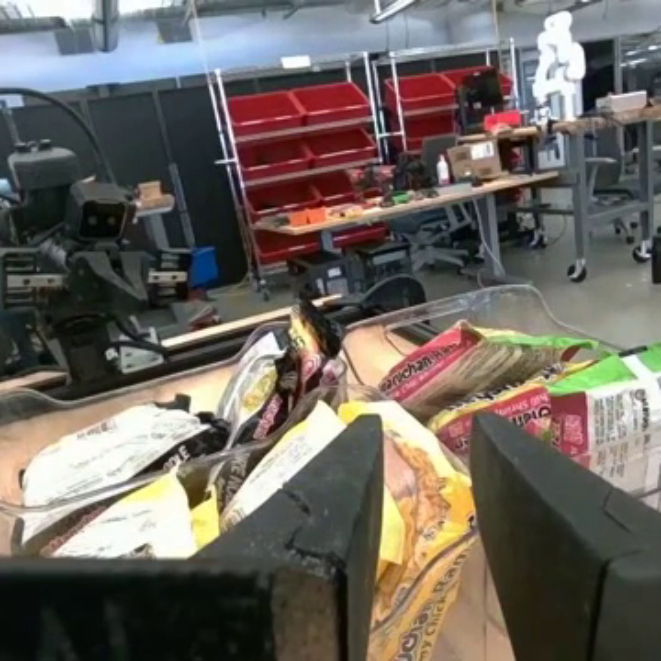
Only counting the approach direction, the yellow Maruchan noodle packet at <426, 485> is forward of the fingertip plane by 11cm.
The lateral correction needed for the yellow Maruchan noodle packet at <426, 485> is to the right.
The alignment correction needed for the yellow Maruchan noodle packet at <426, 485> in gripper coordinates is 1cm to the right and 9cm down.
